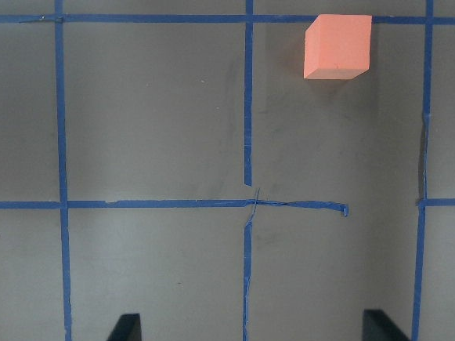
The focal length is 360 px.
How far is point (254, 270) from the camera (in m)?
0.495
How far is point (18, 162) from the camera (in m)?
0.474
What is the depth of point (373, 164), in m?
0.486
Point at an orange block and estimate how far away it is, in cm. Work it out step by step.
Position in the image: (338, 38)
Edge pixels: (305, 46), (369, 47)
Size in the image = sqrt((369 - 305)^2 + (47 - 46)^2) = 64 px
True size: about 7.7 cm
Depth = focal length * true size / size in the image = 360 * 7.7 / 64 = 43.3 cm
